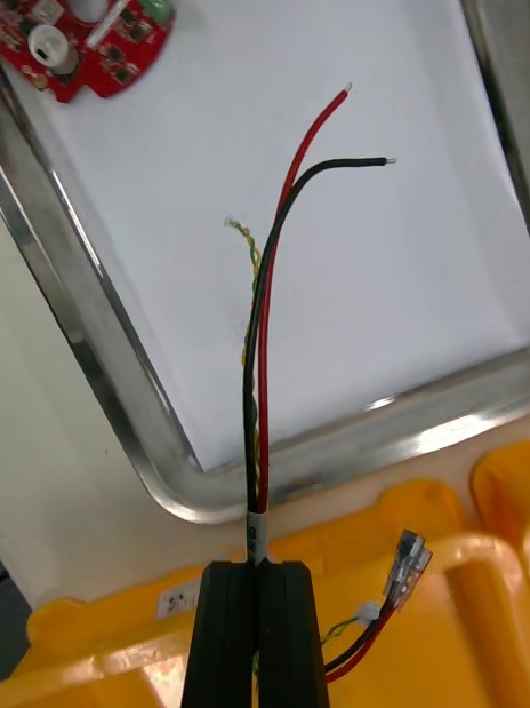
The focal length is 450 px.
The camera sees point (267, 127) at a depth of 22 centimeters.
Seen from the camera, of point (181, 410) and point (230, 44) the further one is point (181, 410).
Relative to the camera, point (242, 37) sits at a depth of 21 centimeters.
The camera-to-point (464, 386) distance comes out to 25 centimeters.
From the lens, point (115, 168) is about 23 centimeters away.
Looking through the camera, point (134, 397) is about 24 centimeters away.
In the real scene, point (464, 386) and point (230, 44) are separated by 21 centimeters, point to point.
